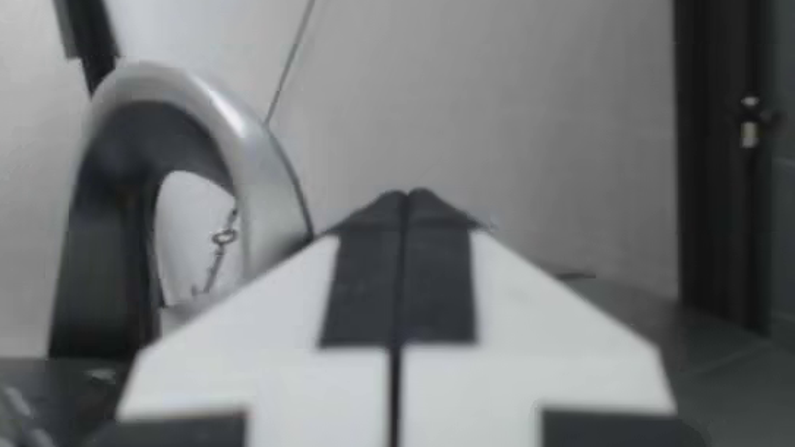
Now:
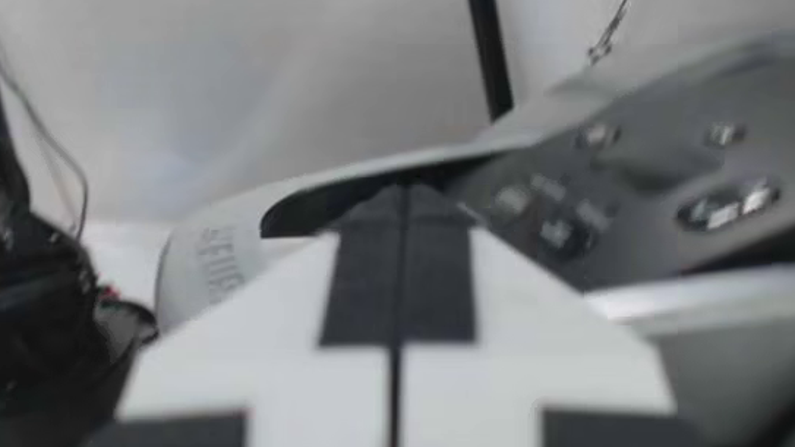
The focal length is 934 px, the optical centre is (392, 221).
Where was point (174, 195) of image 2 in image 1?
out of view
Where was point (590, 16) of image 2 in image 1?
[220, 206]
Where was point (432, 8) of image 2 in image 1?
[66, 185]
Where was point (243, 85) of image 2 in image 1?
out of view
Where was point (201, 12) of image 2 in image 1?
out of view
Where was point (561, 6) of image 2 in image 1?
[193, 193]
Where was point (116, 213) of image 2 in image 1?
out of view
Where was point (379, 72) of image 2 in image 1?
[9, 250]
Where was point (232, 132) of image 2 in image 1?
out of view
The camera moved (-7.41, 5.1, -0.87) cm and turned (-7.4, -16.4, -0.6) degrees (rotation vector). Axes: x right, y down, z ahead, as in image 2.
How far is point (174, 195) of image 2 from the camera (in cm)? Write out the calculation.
Match in image 1: out of view, so can't triangulate
Depth ≈ 92.9 cm
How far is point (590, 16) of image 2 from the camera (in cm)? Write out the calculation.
Match in image 1: (220, 206)
Lens distortion: small
Corrected for the turn = (220, 206) rotated by (7.4, 16.4, 0.6) degrees = (490, 84)
Disparity in x = 490 - 590 = -100 px
Pixels from centre = 490 - 392 = 98 px
Depth = (focal length × move right - pixels from centre × move ahead) / disparity = (934 × (-7.41) - 98 × (-0.87)) / (-100) = (-6920.94 - (-85.26)) / (-100) = -6835.68 / (-100) = 68.4 cm
